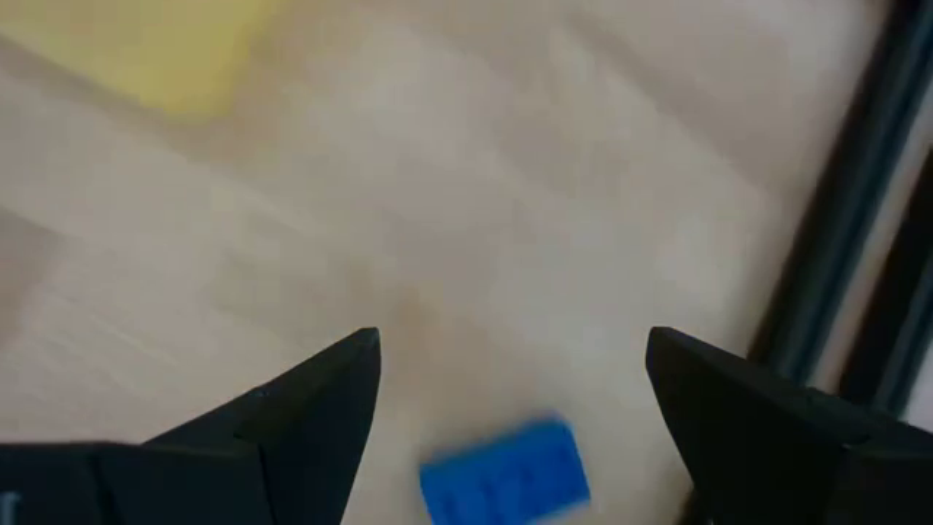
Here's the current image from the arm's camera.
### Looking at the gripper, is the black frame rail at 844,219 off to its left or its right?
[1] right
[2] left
1

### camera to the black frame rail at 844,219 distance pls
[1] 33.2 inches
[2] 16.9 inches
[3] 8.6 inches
3

